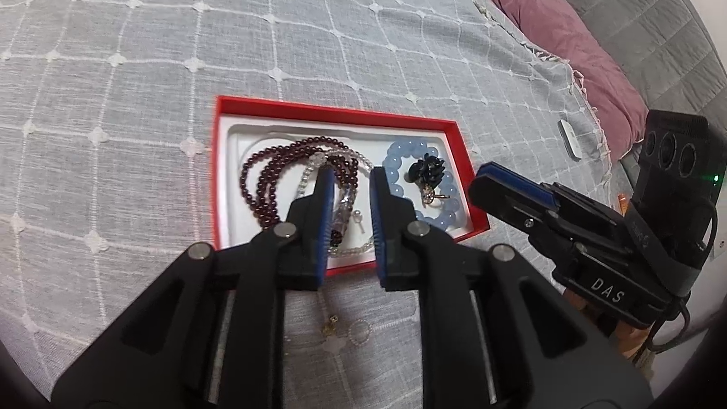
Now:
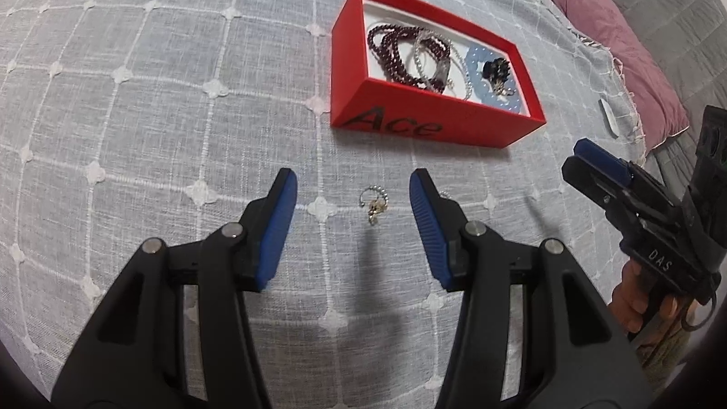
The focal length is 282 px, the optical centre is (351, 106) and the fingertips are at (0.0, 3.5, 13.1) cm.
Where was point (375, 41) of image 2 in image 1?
[249, 182]
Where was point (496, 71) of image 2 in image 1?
[426, 174]
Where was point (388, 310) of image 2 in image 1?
out of view
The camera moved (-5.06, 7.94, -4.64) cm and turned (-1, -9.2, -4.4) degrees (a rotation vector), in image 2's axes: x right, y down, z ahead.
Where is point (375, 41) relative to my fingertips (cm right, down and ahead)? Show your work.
Same point in image 1: (249, 182)
Lens distortion: small
With the camera's turn undone = (249, 182) rotated by (1, 9.2, 4.4) degrees = (293, 168)
Parallax in y = 168 - 41 = 127 px
Pixels from centre = 168 - 106 = 62 px
Depth = (focal length × move down - pixels from centre × move ahead) / parallax = (282 × 7.94 - 62 × (-4.64)) / 127 = (2239.08 - (-287.68)) / 127 = 2526.76 / 127 = 19.9 cm
Right of the camera = (x - centre x) × depth / focal length = (375 - 351) × 19.9 / 282 = 1.7 cm
Down from the camera = (y - centre y) × depth / focal length = (41 - 106) × 19.9 / 282 = -4.6 cm
Offset = (right, down, depth) - fingertips = (1.7, -4.6, 19.9) - (0.0, 3.5, 13.1) = (1.7, -8.1, 6.8) cm
Between the fingers? no
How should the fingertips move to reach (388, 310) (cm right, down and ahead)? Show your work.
Same point in image 1: out of view, so can't triangulate
Depth ≈ 13.9 cm
Right of the camera ≈ 2.3 cm
Down from the camera ≈ 12.6 cm
Offset = (right, down, depth) - fingertips = (2.3, 12.6, 13.9) - (0.0, 3.5, 13.1) = (2.3, 9.1, 0.8) cm
Between the fingers? no
